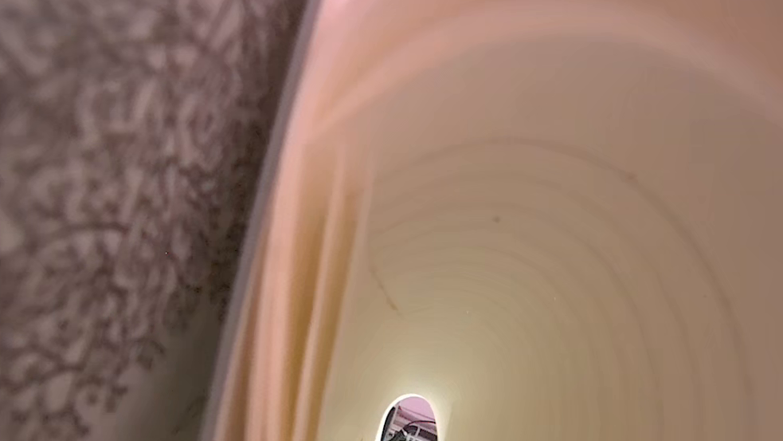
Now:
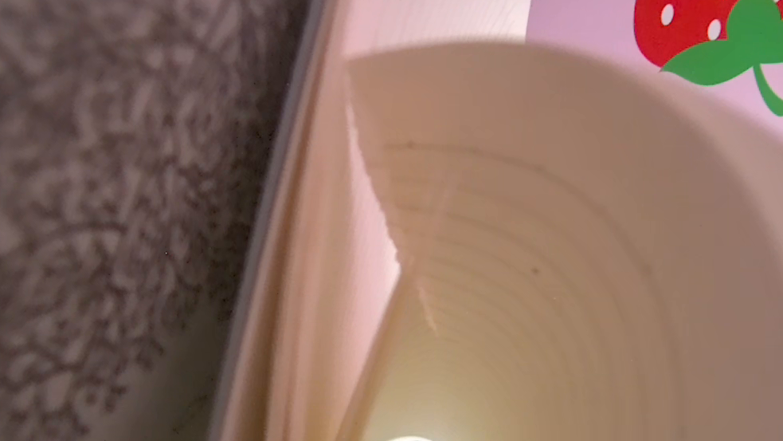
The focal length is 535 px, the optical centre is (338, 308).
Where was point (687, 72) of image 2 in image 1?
hidden
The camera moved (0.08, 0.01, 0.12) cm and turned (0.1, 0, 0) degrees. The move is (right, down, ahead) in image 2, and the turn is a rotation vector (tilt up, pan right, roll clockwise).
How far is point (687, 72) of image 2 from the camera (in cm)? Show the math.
In image 1: hidden, so can't triangulate
Depth ≈ 47.7 cm
